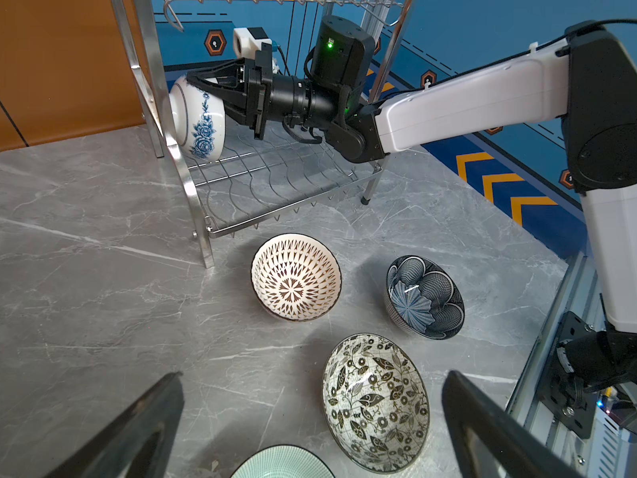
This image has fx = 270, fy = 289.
Suppose a robot must pull the dish rack seen at x=188, y=187, not push it, so it lines up with the image centre. Which side of the dish rack seen at x=188, y=187 should the gripper hold, left or right? -> right
For someone behind the camera facing the same way, is the dish rack seen at x=188, y=187 on their left-hand side? -> yes
